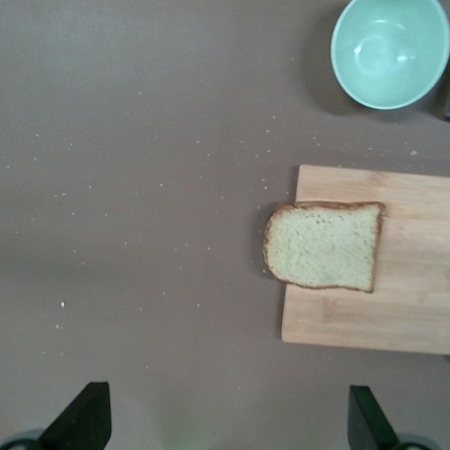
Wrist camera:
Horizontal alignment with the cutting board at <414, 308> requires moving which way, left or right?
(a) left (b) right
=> b
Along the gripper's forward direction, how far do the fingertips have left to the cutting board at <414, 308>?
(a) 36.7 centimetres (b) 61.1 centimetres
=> a
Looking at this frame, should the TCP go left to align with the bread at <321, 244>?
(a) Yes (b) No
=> b
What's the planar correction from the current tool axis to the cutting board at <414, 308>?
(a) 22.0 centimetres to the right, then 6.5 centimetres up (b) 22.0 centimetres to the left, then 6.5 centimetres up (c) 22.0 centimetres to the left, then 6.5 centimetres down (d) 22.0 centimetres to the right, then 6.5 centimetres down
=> d
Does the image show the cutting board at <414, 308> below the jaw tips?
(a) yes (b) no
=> b
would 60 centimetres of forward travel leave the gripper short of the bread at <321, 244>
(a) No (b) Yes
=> a
